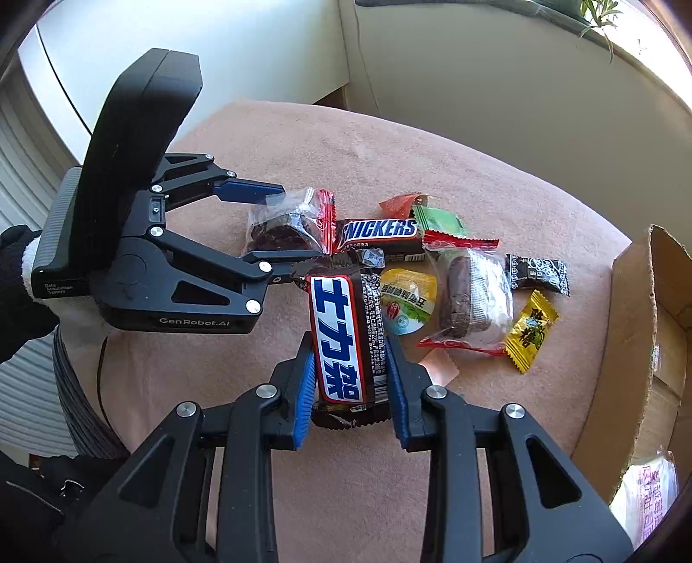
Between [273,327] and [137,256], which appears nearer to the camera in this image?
[137,256]

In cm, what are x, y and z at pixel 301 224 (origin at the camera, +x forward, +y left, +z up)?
(16.2, 2.9, 3.0)

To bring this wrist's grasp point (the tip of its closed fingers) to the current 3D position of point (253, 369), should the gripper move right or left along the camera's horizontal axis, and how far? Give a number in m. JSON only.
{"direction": "left", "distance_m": 0.060}

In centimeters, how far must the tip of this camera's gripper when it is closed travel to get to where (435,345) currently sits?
4.5

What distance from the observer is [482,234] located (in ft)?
0.589

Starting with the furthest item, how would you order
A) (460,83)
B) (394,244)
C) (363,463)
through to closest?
1. (460,83)
2. (394,244)
3. (363,463)

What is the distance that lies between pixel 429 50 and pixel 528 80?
22.6 centimetres

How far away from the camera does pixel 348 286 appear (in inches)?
4.12

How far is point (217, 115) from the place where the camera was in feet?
1.164

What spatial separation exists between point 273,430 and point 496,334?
11.6 cm

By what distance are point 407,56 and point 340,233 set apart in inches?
22.59

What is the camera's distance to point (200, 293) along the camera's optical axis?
0.105 meters

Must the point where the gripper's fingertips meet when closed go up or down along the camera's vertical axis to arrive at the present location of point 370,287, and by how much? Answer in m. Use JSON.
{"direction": "up", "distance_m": 0.030}

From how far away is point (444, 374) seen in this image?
0.137 metres

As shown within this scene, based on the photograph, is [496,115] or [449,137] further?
[449,137]

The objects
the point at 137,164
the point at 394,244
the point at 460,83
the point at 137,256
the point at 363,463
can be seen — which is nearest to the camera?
the point at 137,164

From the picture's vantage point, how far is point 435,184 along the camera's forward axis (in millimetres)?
209

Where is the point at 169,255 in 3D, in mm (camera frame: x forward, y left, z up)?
(108, 86, 8)

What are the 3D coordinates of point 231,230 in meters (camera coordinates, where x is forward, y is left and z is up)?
(0.211, 0.100, 0.037)

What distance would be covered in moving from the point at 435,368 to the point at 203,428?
12.1 centimetres

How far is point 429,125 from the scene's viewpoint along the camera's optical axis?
1.935ft

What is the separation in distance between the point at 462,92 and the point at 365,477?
2.212 feet

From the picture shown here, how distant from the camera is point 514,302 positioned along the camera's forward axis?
0.500 ft

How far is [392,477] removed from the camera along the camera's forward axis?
0.368ft

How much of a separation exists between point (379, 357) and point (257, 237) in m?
0.114

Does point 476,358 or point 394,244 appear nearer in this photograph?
point 476,358

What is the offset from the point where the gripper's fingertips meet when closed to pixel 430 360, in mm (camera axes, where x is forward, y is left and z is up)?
(12, -46, -13)
